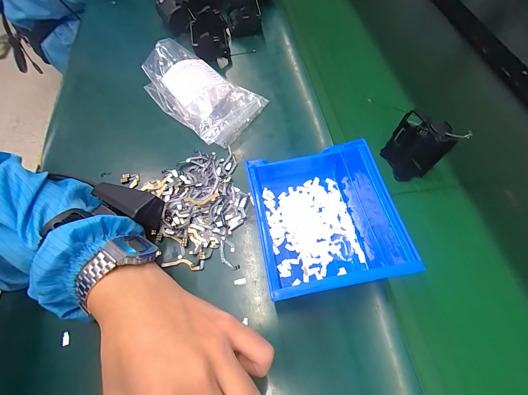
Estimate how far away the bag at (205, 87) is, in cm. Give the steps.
Edges: (143, 62), (245, 128)
True size ≈ 15.7 cm
Size in the image = √((245 - 143)² + (128 - 62)²) = 121 px
Focal length ≈ 260 px
Depth = focal length × true size / size in the image = 260 × 15.7 / 121 = 33.7 cm
